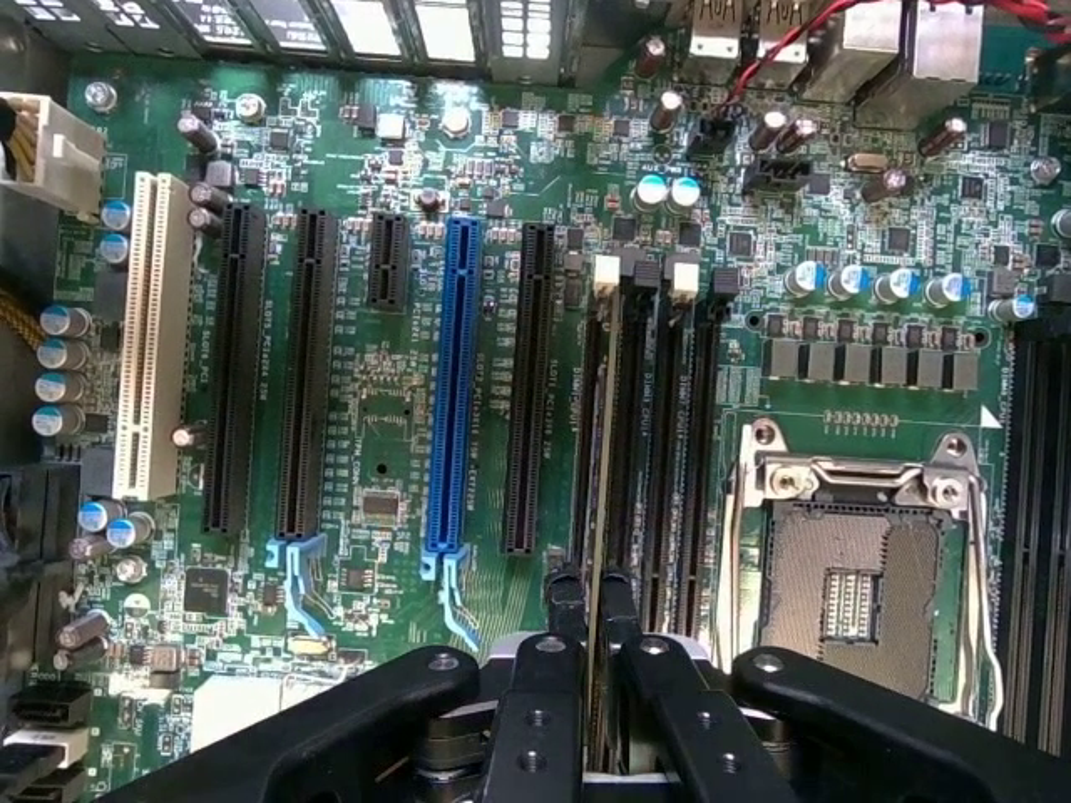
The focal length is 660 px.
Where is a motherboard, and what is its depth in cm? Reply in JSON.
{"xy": [370, 487], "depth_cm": 18.6}
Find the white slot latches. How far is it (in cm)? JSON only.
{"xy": [683, 268], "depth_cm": 17.0}
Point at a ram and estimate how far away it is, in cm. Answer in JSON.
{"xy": [598, 452], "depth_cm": 18.5}
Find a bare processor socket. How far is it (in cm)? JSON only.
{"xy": [860, 586], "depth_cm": 18.6}
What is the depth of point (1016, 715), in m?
0.186
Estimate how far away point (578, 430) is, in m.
0.185
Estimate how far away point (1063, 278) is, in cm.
18.4
